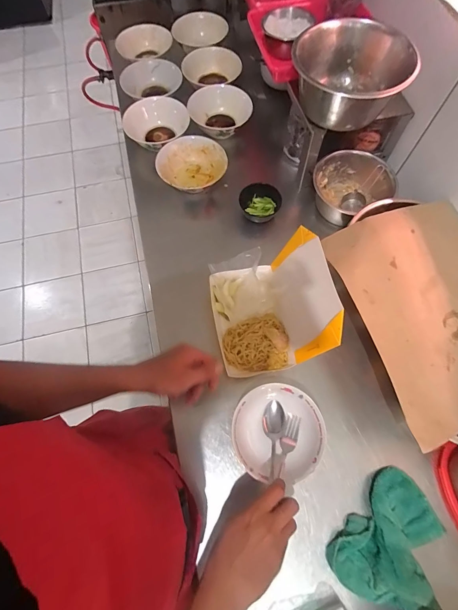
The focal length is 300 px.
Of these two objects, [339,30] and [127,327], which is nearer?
[339,30]

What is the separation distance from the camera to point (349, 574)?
0.440 meters

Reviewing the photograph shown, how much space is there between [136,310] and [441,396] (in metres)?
1.342

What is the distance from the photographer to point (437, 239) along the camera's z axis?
1.716 ft

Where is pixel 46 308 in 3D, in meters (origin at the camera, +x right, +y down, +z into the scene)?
(-0.933, 0.016, 1.544)

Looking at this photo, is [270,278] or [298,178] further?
[298,178]

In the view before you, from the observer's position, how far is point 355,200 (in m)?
0.676

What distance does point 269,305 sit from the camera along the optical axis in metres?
0.590

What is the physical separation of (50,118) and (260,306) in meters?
2.367

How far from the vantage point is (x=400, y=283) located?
50.0 centimetres

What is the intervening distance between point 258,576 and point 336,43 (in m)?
0.846

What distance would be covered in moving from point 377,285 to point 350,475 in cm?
32.0

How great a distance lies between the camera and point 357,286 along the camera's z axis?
489 millimetres

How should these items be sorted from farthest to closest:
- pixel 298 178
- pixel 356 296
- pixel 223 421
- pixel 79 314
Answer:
pixel 79 314, pixel 298 178, pixel 223 421, pixel 356 296

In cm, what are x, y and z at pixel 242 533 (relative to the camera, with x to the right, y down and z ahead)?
(1.6, 27.6, 36.4)

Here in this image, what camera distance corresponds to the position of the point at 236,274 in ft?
1.955

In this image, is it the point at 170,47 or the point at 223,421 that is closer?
the point at 223,421

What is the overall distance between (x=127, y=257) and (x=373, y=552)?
1.558m

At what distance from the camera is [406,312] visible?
485 millimetres

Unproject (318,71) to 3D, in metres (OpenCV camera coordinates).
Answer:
(0.176, -0.461, 0.596)

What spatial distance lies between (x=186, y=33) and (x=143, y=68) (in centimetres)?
19.2

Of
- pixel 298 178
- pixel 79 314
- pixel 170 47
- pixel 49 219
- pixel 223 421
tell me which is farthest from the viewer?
pixel 49 219

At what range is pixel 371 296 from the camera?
48.4cm
